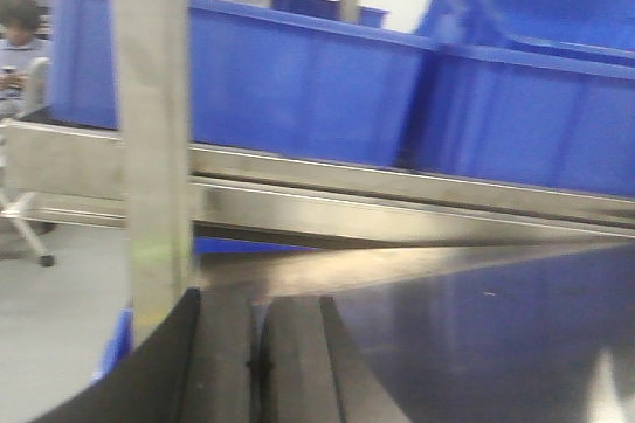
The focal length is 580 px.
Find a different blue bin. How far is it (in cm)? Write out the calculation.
Position in the image: (511, 116)
Edges: (520, 183), (536, 54)
Size in pixels = sqrt((536 - 520)^2 + (183 - 54)^2) = 130 px
Physical size: about 14.5 cm
Depth = focal length * physical size / size in pixels = 580 * 14.5 / 130 = 64.7 cm
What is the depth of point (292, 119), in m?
0.700
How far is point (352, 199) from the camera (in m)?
0.603
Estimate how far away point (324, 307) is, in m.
0.111
